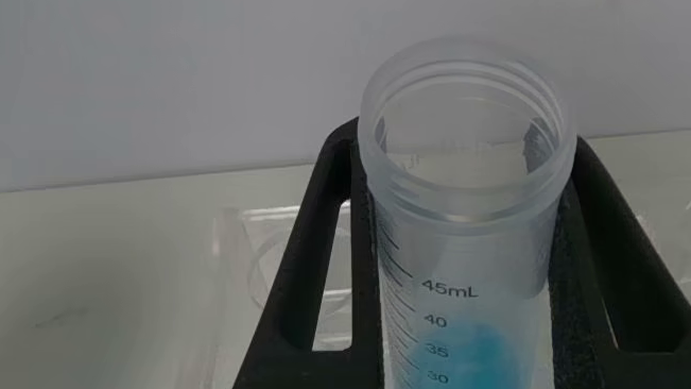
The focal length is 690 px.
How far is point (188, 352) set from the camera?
0.891ft

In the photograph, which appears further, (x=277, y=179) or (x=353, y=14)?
(x=277, y=179)

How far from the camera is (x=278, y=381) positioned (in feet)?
0.25

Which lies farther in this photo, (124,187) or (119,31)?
(124,187)

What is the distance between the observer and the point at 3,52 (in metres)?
0.29

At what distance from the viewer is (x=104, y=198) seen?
13.49 inches

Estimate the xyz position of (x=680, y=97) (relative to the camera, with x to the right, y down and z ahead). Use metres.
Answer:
(0.147, -0.043, 0.288)

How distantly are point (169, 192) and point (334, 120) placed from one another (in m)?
0.09

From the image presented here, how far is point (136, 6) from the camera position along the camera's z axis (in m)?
0.27

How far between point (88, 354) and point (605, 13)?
0.802 ft

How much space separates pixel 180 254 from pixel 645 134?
21.7 centimetres

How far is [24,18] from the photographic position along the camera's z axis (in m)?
0.28

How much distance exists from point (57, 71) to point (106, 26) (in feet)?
0.12

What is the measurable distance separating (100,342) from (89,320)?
0.01 m

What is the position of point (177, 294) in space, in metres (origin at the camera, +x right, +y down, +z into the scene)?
(-0.069, 0.042, 0.294)

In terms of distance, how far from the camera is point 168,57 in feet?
0.95

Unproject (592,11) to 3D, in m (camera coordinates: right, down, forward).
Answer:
(0.098, -0.073, 0.262)

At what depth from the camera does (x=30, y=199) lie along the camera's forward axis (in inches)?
13.50

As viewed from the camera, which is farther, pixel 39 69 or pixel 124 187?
pixel 124 187

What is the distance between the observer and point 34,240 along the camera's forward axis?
1.065 ft

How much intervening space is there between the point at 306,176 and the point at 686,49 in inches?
6.94
